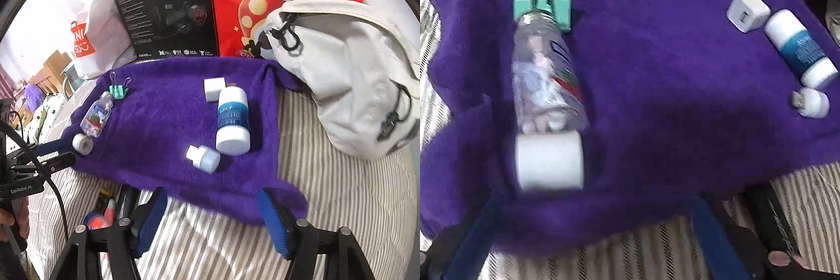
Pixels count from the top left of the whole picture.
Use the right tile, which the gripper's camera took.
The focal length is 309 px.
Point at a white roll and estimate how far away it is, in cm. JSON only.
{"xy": [548, 163], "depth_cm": 14.4}
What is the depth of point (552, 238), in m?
0.131
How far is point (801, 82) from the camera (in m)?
0.235
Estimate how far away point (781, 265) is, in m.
0.065
